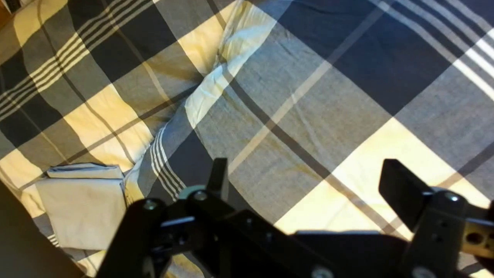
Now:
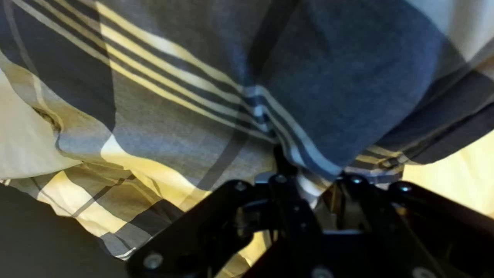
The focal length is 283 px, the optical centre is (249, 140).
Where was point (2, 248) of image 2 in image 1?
out of view
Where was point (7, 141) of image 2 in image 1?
[83, 222]
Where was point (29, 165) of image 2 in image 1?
[92, 241]
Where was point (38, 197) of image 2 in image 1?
[80, 261]
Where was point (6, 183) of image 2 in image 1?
[58, 245]
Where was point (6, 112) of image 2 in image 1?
[94, 205]
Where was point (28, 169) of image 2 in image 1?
[90, 243]
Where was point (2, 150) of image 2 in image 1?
[75, 227]
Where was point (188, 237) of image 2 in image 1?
on the gripper
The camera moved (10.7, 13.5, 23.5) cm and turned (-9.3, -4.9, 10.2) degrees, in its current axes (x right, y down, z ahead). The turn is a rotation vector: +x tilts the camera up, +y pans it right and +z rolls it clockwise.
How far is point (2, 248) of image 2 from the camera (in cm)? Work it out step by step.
Match in image 1: out of view, so can't triangulate
Depth ≈ 126.7 cm
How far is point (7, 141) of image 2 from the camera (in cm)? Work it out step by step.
Match in image 1: (83, 222)
Lens distortion: small
Corrected for the turn = (83, 222) rotated by (9.3, 4.9, -10.2) degrees = (131, 195)
Parallax in x = 131 − 7 = 124 px
Pixels from centre = 131 − 249 = -118 px
Depth = (focal length × move right − pixels from centre × move ahead) / parallax = (283 × 10.7 − (-118) × 23.5) / 124 = (3028.1 − (-2773)) / 124 = 5801.1 / 124 = 46.8 cm
